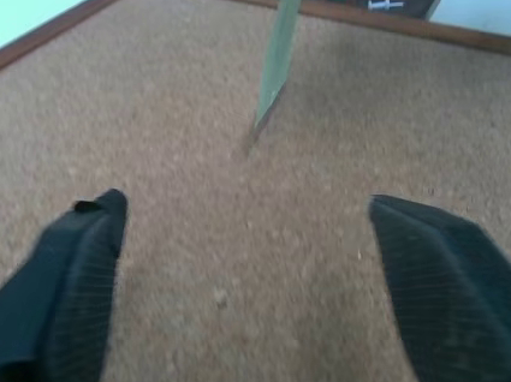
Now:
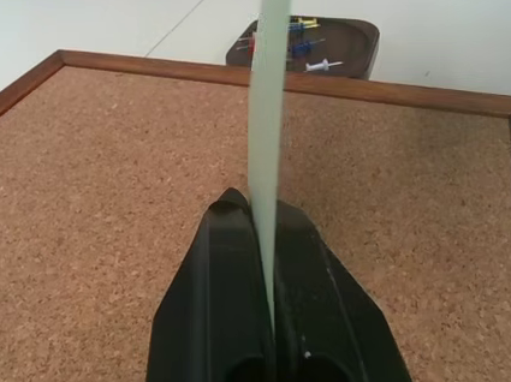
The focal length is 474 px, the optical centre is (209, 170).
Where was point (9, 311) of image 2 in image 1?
[91, 158]
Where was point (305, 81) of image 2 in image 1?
[366, 16]
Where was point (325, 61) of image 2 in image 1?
[387, 1]
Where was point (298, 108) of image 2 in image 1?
[356, 37]
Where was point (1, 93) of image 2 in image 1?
[88, 0]
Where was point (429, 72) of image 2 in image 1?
[487, 22]
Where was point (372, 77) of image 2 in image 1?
[430, 19]
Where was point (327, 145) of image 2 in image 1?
[377, 69]
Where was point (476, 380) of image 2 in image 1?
hidden
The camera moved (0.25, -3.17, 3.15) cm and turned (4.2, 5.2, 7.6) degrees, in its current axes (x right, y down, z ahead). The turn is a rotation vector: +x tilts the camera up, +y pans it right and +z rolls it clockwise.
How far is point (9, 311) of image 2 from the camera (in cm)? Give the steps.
Match in image 1: (91, 158)
Lens distortion: small
Without the rotation = (91, 158) rotated by (-4.2, -5.2, -7.6) degrees = (46, 212)
Shift in y = 212 - 311 = -99 px
Pixels from centre = 212 - 170 = 42 px
Depth = (focal length * move down - pixels from centre * move ahead) / shift = (474 * (-3.17) - 42 * 3.15) / (-99) = (-1502.58 - 132.3) / (-99) = -1634.88 / (-99) = 16.5 cm
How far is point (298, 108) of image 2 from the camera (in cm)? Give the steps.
Match in image 1: (356, 37)
Lens distortion: small
Without the rotation = (356, 37) rotated by (-4.2, -5.2, -7.6) degrees = (292, 62)
Shift in y = 62 - 108 = -46 px
Pixels from centre = 62 - 170 = -108 px
Depth = (focal length * move down - pixels from centre * move ahead) / shift = (474 * (-3.17) - (-108) * 3.15) / (-46) = (-1502.58 - (-340.2)) / (-46) = -1162.38 / (-46) = 25.3 cm
